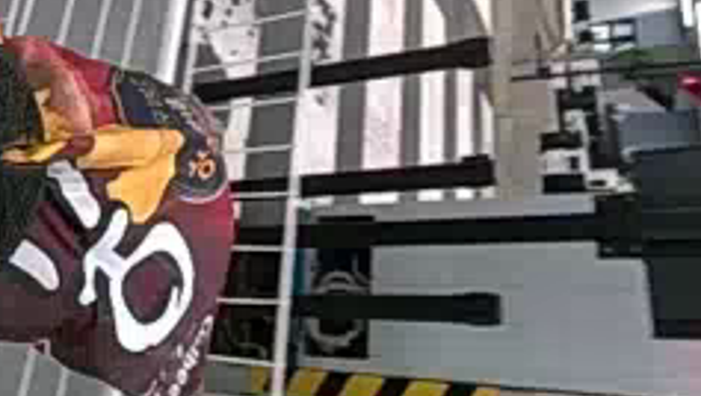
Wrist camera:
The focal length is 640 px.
Tell me the distance between the camera and the point at (661, 288). Measure in m. No need to be exact. ~1.0 m
please estimate depth for the point at (581, 229)
Measure in m. No need to be exact. ~1.0 m
Could you tell me how far apart the point at (522, 376) and the point at (454, 344) really are? Measure in m. No need to be exact. ~0.2 m
Estimate, in the real 3D scene, the distance from the point at (581, 229) to the point at (637, 297). Measure in m. No need to be exact. ~0.7 m
How far away does the point at (454, 344) sit from the point where this was shot? Measure in m. No need to be exact. ~1.8 m
I'd like the distance from the camera to the point at (637, 297). Measure in m. No need to be exact. ~1.6 m
